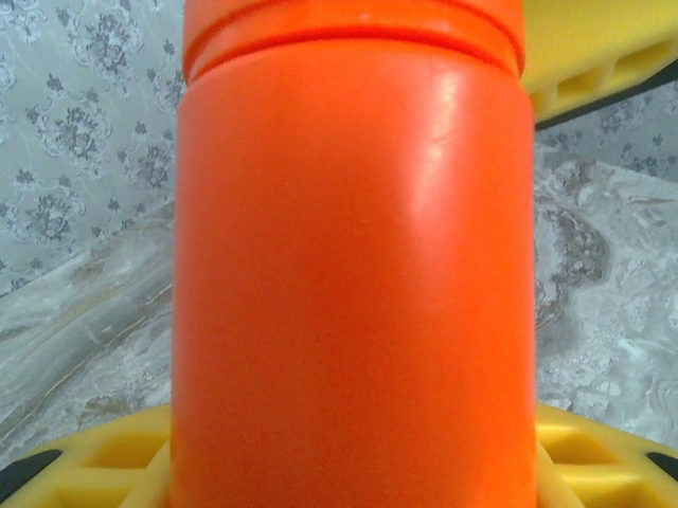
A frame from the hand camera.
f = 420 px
Query: Tell me how far into the scene point (622, 326) sits, measured from the camera.
A: 8.1 in
B: 13.2 in
C: 4.9 in
Result: B: 13.2 in
Query: what is distance of point (206, 454) to the camera
A: 2.0 in
B: 1.2 in
Result: A: 2.0 in
Query: Relative to the camera, is point (592, 269) farther off than point (539, 110)?
A: No
B: Yes
Result: B: Yes
